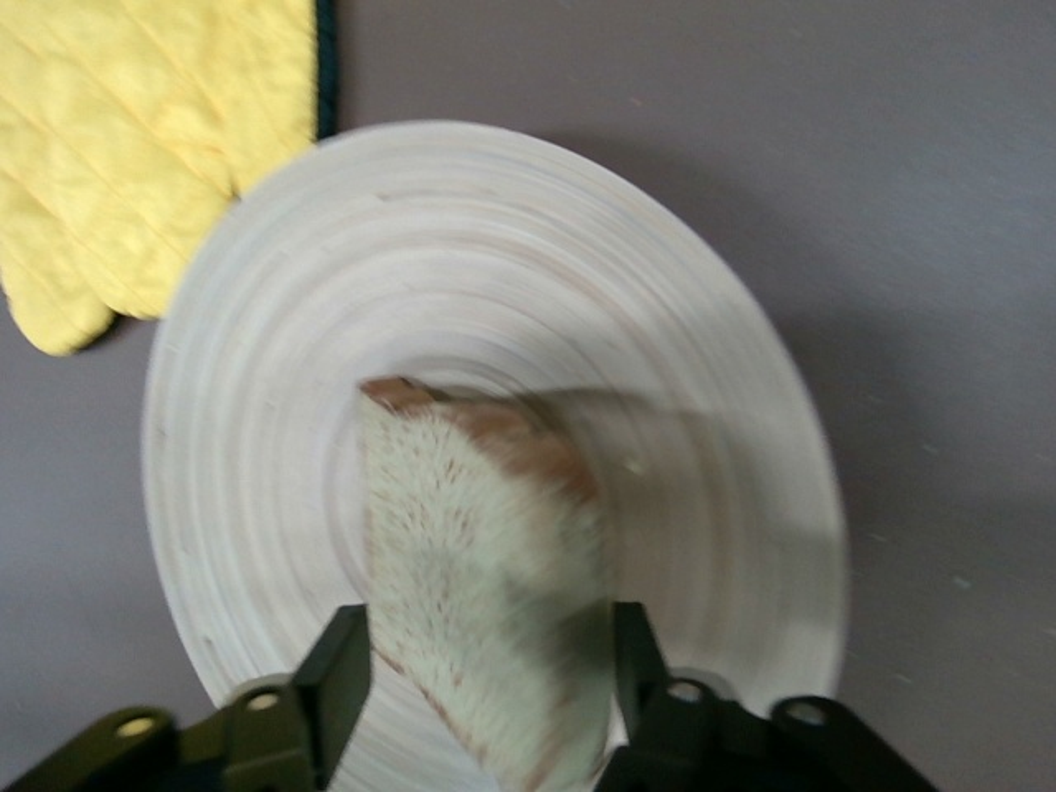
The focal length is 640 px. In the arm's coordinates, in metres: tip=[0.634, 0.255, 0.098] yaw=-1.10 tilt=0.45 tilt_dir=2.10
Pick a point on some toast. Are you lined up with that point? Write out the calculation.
Toast: at (487, 563)
Where the gripper would land: (495, 625)
Offset right in the image ≈ -0.003 m
Offset up in the image ≈ 0.015 m
Image right, in the arm's axes = (cos(yaw), sin(yaw)) = (cos(-1.10), sin(-1.10)) = (0.454, -0.891)
Image up, in the arm's axes = (-sin(yaw), cos(yaw)) = (0.891, 0.454)
Move = offset right × image right + offset up × image up = -0.003 × (0.454, -0.891) + 0.015 × (0.891, 0.454) = (0.012, 0.009) m
Goal = tip + move = (0.634, 0.255) + (0.012, 0.009) = (0.646, 0.264) m
Length of the move = √(0.012² + 0.009²) = 0.015 m
Lined up (within 0.02 m)? 0.015 < 0.02, so yes
